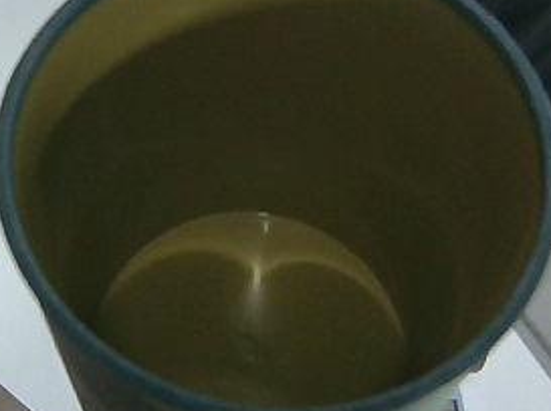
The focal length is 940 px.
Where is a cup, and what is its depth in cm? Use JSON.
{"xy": [281, 170], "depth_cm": 18.5}
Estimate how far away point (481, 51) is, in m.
0.14
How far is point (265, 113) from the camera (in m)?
0.17
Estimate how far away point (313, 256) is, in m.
0.19
